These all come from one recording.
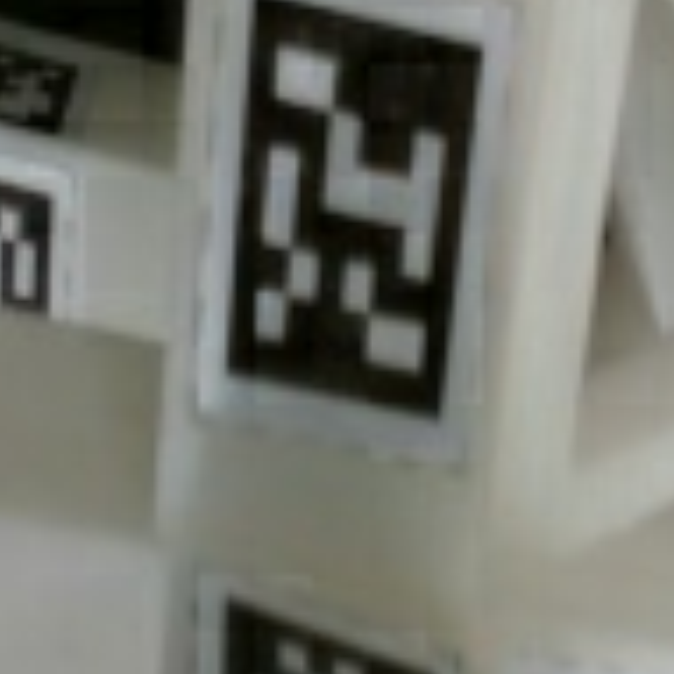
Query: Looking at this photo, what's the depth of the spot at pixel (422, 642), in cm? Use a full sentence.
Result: In this image, the depth of the spot at pixel (422, 642) is roughly 10 cm.
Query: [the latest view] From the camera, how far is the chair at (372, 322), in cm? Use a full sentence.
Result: The chair at (372, 322) lies at roughly 10 cm from the camera.
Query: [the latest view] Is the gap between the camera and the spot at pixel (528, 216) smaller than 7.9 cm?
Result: No.
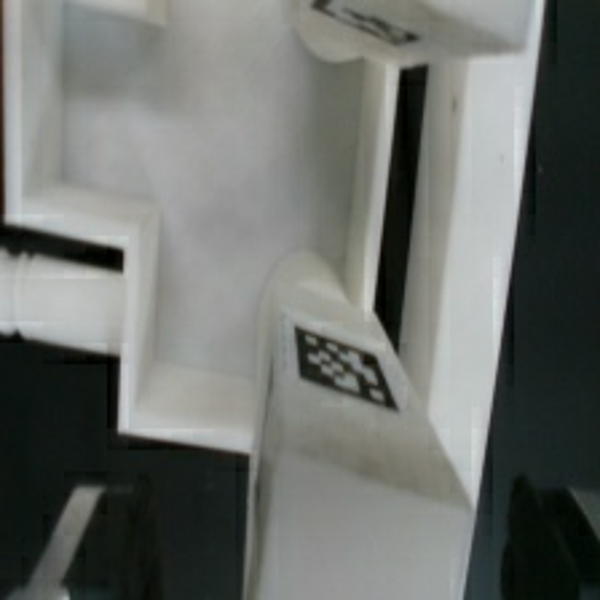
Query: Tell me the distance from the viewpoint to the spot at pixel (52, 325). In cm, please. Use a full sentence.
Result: The depth of the spot at pixel (52, 325) is 13 cm.
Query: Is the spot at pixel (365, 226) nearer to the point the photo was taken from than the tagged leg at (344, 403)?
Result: No.
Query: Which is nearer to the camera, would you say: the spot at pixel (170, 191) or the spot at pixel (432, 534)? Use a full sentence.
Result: Between the spot at pixel (170, 191) and the spot at pixel (432, 534), the lens is nearest to the spot at pixel (432, 534).
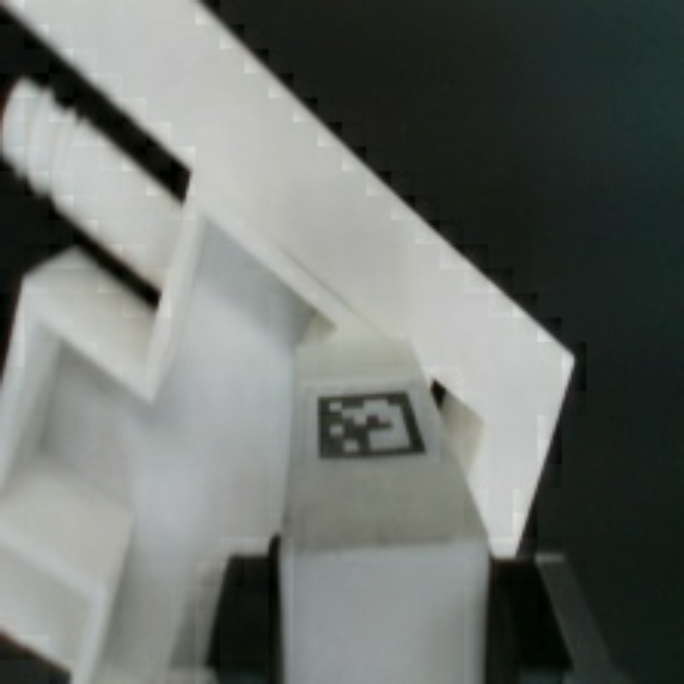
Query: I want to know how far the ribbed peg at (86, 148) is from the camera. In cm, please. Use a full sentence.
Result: The camera depth at the ribbed peg at (86, 148) is 13 cm.
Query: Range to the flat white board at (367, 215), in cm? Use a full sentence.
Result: The flat white board at (367, 215) sits 13 cm from the camera.
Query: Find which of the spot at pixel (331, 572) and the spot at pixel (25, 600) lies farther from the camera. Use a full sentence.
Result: Of the spot at pixel (331, 572) and the spot at pixel (25, 600), the one with the larger depth is the spot at pixel (25, 600).
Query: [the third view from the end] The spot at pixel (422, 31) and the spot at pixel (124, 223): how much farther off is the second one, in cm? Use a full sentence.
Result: From the camera, the spot at pixel (124, 223) is more distant than the spot at pixel (422, 31) by 7 cm.
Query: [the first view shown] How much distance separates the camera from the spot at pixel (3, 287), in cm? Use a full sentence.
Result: From the lens, the spot at pixel (3, 287) is about 17 cm away.
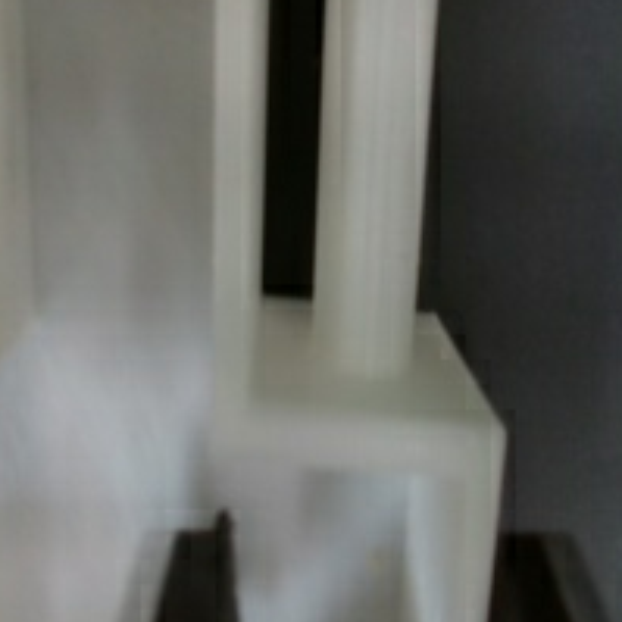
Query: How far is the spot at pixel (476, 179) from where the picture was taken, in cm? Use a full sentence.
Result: Looking through the camera, the spot at pixel (476, 179) is about 8 cm away.
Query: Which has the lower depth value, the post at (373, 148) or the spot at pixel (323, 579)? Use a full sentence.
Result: The post at (373, 148) and the spot at pixel (323, 579) differ in depth, and the closer of them is the post at (373, 148).
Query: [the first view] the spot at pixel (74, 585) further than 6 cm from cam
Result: Yes.
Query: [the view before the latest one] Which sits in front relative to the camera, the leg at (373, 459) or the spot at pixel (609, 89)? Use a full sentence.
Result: Of the leg at (373, 459) and the spot at pixel (609, 89), the shallower in depth is the leg at (373, 459).
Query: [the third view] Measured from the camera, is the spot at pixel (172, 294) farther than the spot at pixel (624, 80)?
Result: No.
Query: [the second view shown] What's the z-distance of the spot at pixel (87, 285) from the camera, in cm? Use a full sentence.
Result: The range from the camera to the spot at pixel (87, 285) is 12 cm.
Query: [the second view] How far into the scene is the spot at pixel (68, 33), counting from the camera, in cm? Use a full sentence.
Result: In camera coordinates, the spot at pixel (68, 33) has a depth of 13 cm.
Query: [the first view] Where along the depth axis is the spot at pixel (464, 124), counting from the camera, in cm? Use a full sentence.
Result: Seen from the camera, the spot at pixel (464, 124) lies at a depth of 10 cm.
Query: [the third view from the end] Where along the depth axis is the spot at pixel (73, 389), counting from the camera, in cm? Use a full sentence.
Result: The spot at pixel (73, 389) has a depth from the camera of 15 cm.
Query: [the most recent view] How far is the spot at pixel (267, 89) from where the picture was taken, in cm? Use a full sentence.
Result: The distance between the camera and the spot at pixel (267, 89) comes out to 8 cm.
